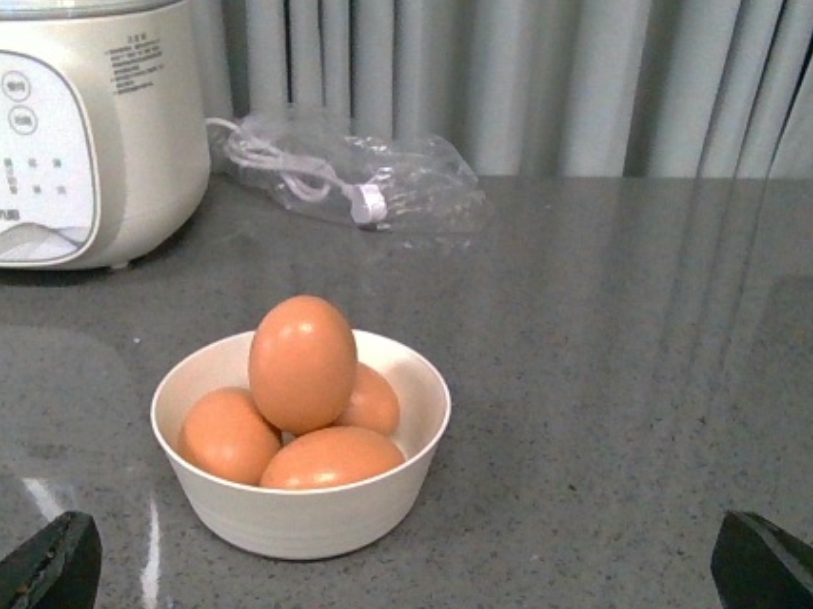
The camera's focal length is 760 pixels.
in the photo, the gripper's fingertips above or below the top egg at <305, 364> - Below.
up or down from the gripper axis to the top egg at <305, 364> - Down.
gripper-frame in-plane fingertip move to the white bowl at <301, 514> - Left: 1.8 cm / down: 10.9 cm.
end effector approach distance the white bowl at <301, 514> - 12.7 cm.
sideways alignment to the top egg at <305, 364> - Left: 1.8 cm.
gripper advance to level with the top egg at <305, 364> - 16.5 cm.
